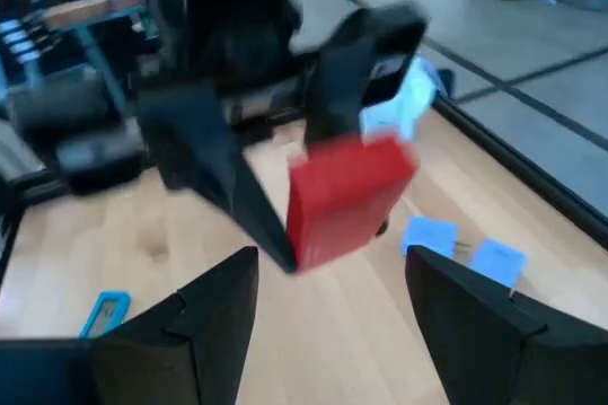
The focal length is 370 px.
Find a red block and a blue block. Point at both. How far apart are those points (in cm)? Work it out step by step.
Red block: pixel (350, 181), depth ≈ 9.8 cm
Blue block: pixel (430, 234), depth ≈ 42.2 cm
Offset in the image plane ≈ 14.2 cm
Depth offset = 42.2 − 9.8 = 32.4 cm
Straight-line distance = √(offset in the image plane² + depth offset²) = √(14.2² + 32.4²) = 35.4 cm
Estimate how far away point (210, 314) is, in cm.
6.6
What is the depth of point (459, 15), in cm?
293.2
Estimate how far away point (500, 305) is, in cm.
6.8
